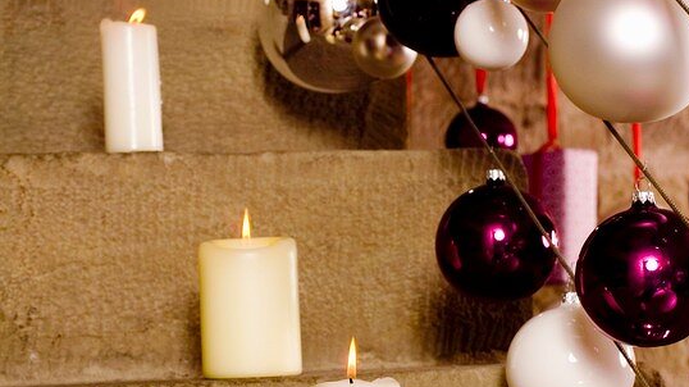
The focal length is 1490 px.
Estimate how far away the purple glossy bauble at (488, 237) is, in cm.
112.5
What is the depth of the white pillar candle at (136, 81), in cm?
126.4
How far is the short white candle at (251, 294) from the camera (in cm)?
110.8
